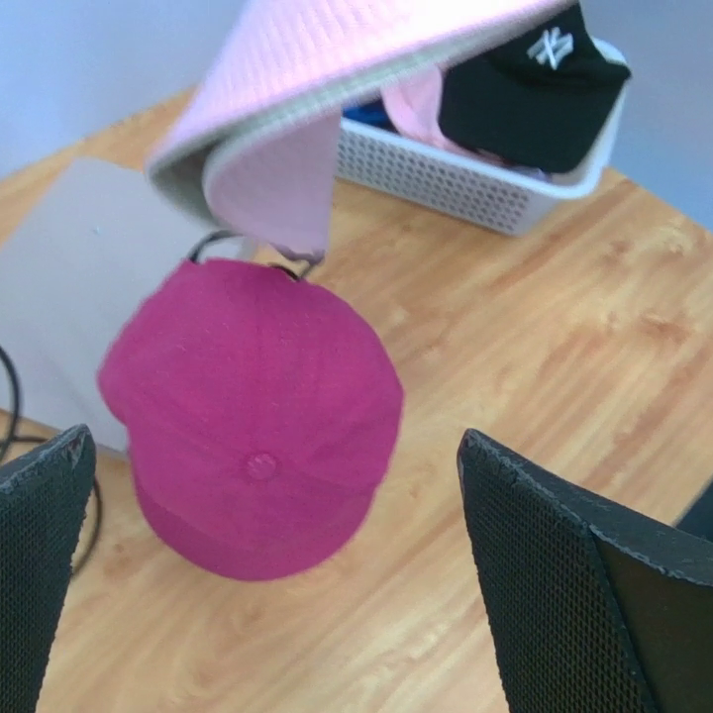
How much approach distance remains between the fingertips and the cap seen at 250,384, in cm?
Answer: 11.2
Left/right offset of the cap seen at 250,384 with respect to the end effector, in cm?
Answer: left: 1.4
